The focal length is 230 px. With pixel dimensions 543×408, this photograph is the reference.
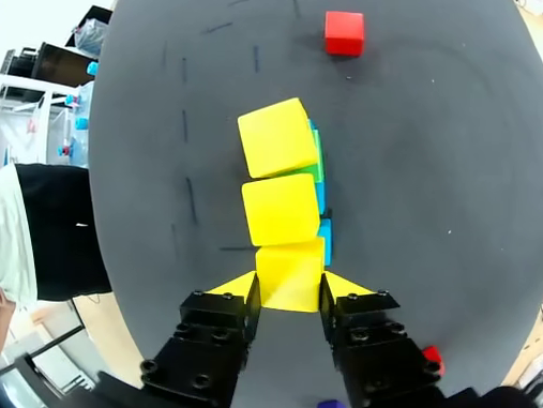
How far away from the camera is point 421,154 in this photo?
0.503 feet

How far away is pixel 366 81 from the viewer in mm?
157

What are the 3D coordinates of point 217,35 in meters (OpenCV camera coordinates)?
(-0.062, -0.177, 0.187)

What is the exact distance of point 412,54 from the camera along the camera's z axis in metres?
0.14

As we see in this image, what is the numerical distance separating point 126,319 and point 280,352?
0.904 feet

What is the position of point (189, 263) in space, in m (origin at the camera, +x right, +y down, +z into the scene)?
(-0.091, 0.066, 0.230)

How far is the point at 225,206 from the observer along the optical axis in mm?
207

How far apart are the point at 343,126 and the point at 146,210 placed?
23.0 centimetres

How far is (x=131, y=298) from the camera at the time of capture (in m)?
0.28

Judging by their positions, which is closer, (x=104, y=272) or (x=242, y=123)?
(x=242, y=123)

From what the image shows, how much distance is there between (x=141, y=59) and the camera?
0.22 metres

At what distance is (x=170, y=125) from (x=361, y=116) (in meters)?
0.19

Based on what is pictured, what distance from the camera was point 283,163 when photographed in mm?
97

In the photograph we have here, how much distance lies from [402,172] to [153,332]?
38.9cm

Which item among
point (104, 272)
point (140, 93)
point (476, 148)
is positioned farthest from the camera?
point (104, 272)

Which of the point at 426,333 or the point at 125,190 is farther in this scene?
the point at 125,190

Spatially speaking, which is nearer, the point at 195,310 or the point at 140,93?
the point at 195,310

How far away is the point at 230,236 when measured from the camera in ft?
0.69

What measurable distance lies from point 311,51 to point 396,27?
91mm

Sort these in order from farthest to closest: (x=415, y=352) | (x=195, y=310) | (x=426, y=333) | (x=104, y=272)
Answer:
(x=104, y=272)
(x=426, y=333)
(x=195, y=310)
(x=415, y=352)

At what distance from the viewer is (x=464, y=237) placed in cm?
14.9

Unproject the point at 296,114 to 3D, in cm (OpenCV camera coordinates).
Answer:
(1.0, -3.9, 9.3)

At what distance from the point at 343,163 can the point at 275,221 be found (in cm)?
10.0
